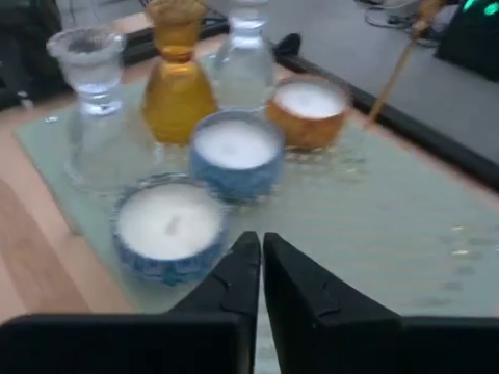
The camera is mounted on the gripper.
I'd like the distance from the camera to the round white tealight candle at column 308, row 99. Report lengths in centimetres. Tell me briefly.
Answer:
25.4cm from the camera.
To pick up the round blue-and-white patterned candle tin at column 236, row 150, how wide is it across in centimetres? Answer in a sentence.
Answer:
I'd put it at 6.0cm.
